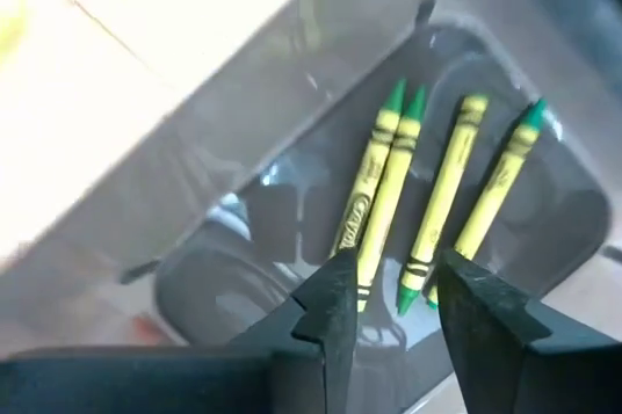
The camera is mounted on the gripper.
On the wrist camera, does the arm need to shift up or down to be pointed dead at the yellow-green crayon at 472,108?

up

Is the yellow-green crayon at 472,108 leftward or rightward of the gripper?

right

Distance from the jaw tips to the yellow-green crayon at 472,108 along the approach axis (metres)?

0.058

